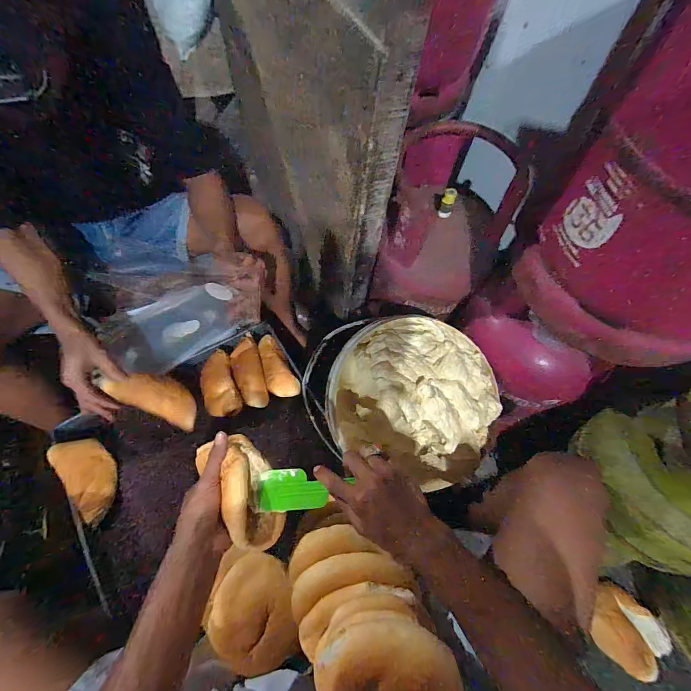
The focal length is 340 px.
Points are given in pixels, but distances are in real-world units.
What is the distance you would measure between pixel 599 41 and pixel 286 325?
829 mm

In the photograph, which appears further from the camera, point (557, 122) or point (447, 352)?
point (557, 122)

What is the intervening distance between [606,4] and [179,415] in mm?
972

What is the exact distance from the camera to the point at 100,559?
0.57m

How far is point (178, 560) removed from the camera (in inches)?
14.42

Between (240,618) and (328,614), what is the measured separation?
0.19 m

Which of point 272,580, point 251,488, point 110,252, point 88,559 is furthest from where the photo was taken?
point 110,252

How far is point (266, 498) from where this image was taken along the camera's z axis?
17.01 inches

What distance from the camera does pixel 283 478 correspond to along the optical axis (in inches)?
17.35

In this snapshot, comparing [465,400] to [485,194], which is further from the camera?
[485,194]

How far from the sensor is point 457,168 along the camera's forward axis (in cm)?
95.3

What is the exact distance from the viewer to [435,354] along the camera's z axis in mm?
584

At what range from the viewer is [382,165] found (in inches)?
19.68

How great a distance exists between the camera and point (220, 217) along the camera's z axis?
2.322ft

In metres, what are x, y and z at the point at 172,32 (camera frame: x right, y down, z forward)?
(-0.495, -0.897, 0.977)

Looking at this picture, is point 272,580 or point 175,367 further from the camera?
point 175,367

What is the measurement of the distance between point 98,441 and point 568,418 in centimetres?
85.3

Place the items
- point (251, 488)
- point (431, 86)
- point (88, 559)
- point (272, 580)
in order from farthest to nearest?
point (431, 86), point (88, 559), point (272, 580), point (251, 488)

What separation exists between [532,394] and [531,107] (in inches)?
22.74

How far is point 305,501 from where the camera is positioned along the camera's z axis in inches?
16.95

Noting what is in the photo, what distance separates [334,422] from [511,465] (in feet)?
1.11

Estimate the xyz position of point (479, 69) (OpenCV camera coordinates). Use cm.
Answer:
(29.6, -60.9, 75.3)

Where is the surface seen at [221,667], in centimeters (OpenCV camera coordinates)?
(-16.6, 42.9, 45.4)
